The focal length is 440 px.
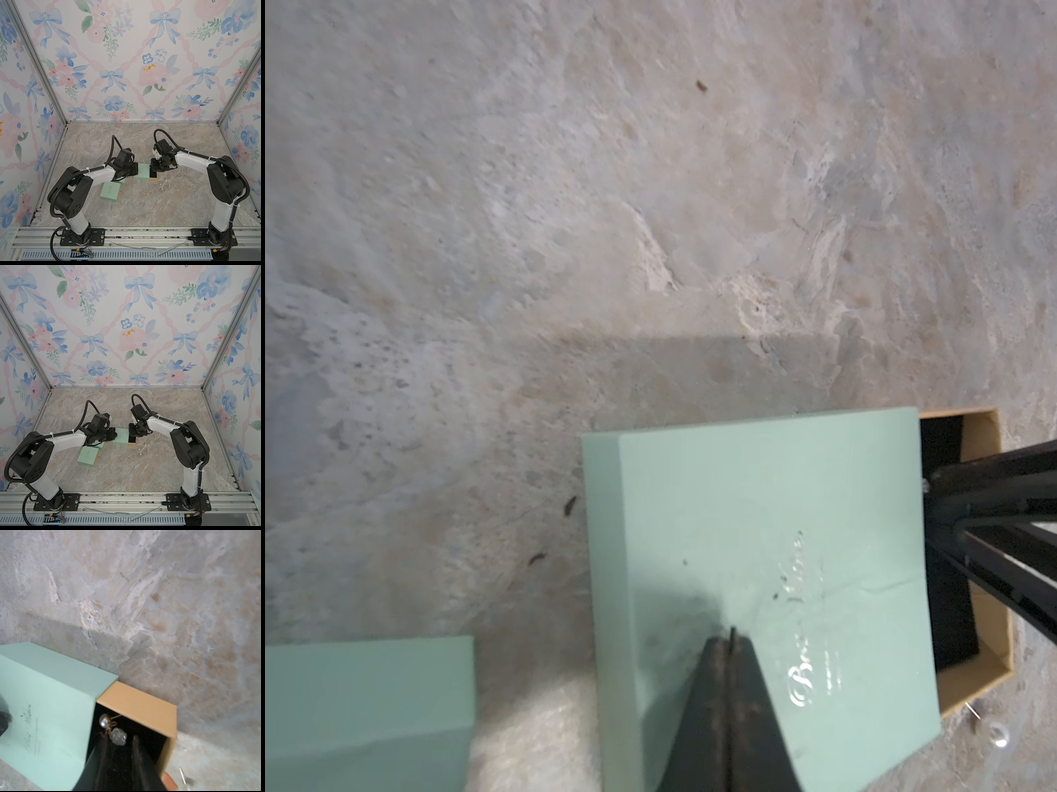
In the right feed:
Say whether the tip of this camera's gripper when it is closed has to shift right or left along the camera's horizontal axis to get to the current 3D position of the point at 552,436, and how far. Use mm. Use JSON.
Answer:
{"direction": "left", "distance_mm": 42}

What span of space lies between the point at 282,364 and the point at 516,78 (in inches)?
3.25

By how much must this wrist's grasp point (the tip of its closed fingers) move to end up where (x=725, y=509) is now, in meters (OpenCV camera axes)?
(-0.001, -0.028, 0.004)

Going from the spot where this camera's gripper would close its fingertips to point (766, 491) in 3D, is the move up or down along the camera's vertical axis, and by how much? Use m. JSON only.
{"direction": "up", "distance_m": 0.030}

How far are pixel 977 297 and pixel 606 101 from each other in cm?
18.3

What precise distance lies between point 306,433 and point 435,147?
66mm

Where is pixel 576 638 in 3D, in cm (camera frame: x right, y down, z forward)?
(-2.1, 5.9, 11.9)

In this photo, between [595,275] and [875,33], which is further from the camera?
[875,33]

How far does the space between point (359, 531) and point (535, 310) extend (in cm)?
5.9

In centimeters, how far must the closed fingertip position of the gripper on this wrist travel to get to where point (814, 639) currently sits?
2.7

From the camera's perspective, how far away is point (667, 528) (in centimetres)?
9.3

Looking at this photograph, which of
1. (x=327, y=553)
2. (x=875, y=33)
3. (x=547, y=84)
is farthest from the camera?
(x=875, y=33)

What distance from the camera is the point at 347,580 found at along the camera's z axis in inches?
4.11

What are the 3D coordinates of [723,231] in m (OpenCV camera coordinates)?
(0.021, -0.050, 0.143)

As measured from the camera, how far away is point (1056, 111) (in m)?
0.234

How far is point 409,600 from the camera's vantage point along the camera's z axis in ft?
0.353

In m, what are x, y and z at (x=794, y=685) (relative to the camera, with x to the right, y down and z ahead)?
(0.033, 0.066, 0.103)

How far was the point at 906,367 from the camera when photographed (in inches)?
6.80

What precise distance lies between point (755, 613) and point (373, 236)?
116 mm

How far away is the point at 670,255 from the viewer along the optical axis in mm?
135

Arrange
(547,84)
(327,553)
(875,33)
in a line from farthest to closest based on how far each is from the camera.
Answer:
(875,33) → (547,84) → (327,553)

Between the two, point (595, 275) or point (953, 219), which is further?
point (953, 219)

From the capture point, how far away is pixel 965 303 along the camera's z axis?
0.191 meters

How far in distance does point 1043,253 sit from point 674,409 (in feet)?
0.797

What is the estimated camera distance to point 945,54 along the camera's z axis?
0.638ft

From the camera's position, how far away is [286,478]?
0.102 meters

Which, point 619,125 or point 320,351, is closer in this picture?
point 320,351
